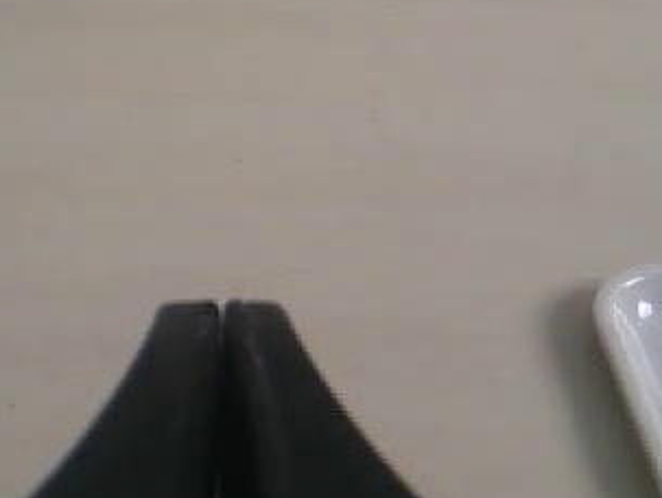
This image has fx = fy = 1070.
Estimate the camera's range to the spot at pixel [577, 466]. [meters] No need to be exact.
About 0.35 meters

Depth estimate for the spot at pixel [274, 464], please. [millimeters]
About 86 millimeters

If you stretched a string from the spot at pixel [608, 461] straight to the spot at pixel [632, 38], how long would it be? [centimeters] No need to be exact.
About 28 centimeters

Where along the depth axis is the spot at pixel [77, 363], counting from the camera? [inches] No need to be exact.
About 14 inches

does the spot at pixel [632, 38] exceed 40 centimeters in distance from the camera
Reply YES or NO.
YES

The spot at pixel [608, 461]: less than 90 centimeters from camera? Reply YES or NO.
YES

